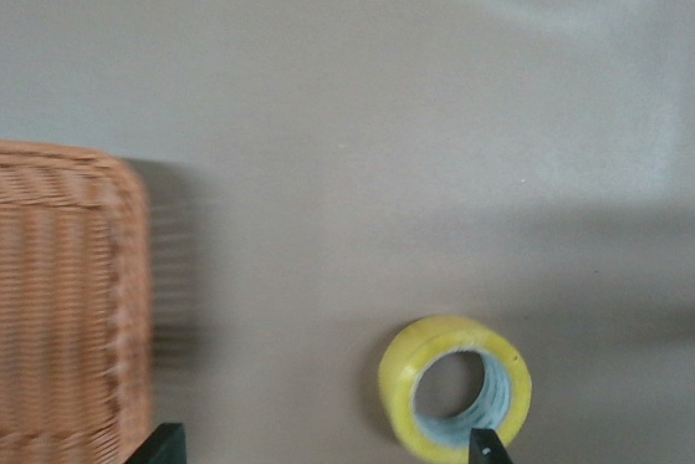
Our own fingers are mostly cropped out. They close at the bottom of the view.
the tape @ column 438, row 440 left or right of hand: right
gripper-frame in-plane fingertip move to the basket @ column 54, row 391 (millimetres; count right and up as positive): [-220, -45]
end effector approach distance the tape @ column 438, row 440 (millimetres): 198
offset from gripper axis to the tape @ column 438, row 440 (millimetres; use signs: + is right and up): [71, -85]
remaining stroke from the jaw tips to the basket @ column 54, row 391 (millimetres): 193
